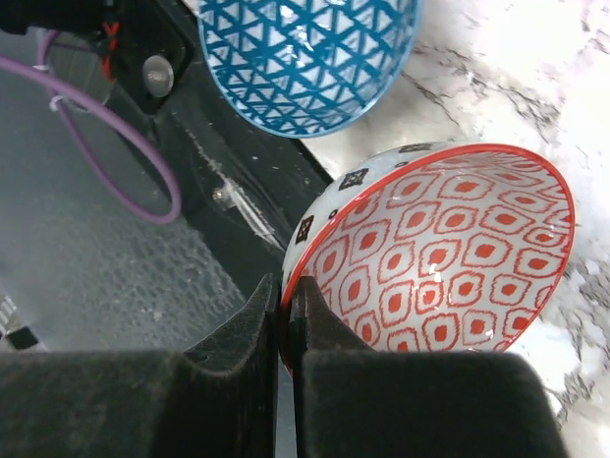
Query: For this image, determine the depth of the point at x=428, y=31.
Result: 0.207 meters
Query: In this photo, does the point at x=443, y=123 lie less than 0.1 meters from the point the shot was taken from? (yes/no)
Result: no
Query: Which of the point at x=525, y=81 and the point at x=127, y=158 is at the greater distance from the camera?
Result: the point at x=127, y=158
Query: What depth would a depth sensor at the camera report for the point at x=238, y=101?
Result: 0.211 meters
